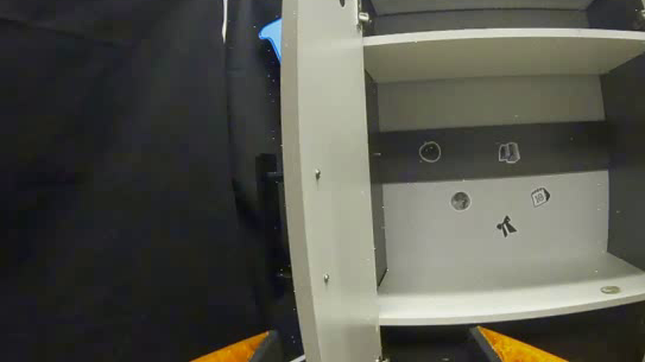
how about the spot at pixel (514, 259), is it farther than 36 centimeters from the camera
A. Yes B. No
A

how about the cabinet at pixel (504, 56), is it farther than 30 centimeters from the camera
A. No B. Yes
B

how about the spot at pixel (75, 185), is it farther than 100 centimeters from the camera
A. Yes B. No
B

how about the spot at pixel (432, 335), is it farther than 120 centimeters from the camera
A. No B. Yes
A

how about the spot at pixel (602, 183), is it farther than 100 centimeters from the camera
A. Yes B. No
B

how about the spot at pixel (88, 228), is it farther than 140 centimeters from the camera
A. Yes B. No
B

